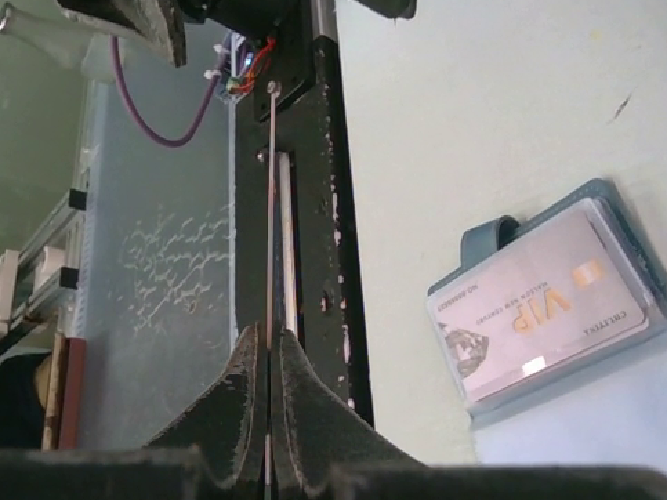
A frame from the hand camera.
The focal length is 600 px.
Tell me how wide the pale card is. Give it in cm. 5.7
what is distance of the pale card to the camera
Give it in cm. 26.0
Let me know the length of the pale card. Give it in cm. 8.6
